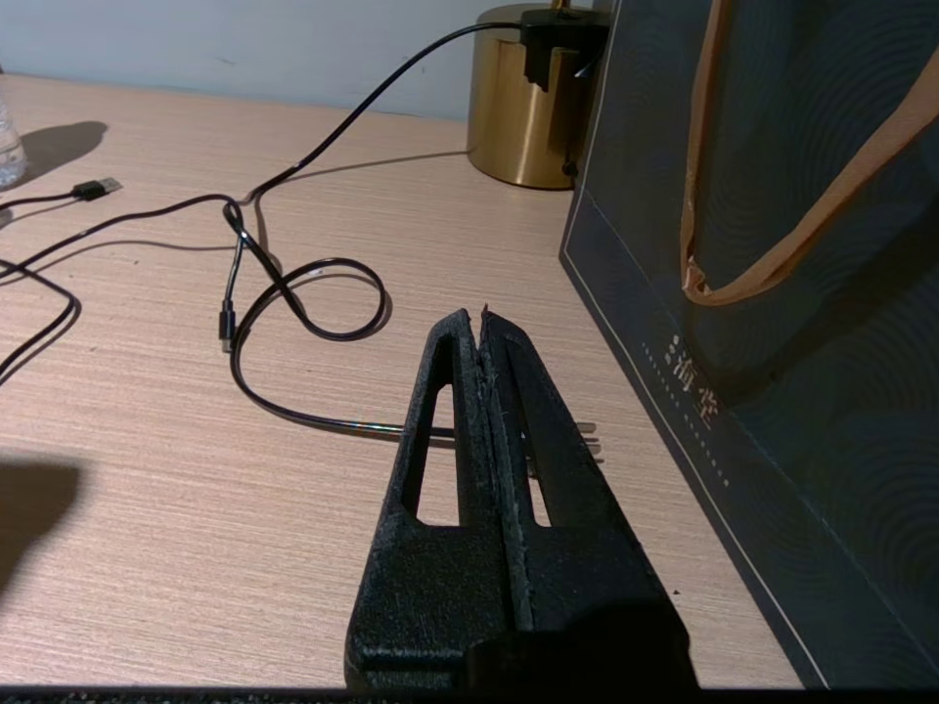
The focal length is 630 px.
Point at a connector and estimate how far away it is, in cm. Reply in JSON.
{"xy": [88, 192], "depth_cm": 45.0}
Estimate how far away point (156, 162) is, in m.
0.49
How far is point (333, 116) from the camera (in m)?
0.56
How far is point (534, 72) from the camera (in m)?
0.44
